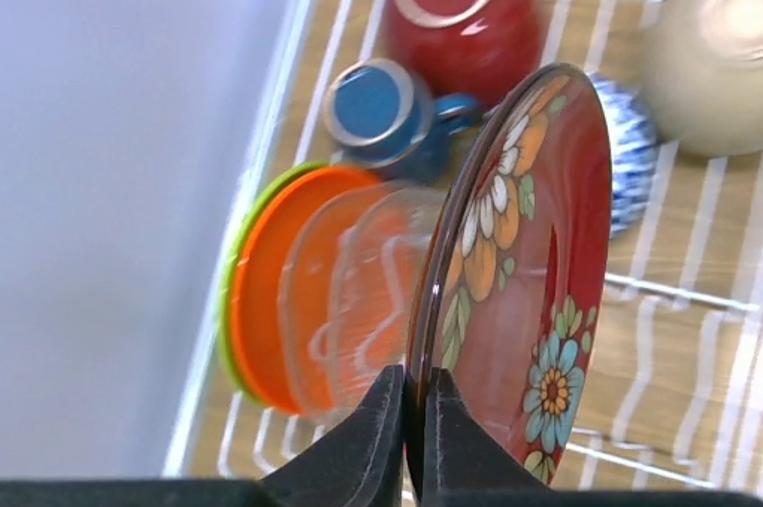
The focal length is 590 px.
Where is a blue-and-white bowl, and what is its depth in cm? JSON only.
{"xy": [630, 151], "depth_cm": 33.8}
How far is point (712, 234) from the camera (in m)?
0.381
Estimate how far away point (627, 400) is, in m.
0.383
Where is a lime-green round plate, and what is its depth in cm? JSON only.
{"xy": [226, 288], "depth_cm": 28.7}
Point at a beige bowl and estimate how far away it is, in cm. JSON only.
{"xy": [739, 54], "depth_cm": 30.9}
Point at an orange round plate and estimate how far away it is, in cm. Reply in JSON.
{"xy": [259, 294], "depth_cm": 30.3}
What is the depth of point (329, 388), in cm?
33.0
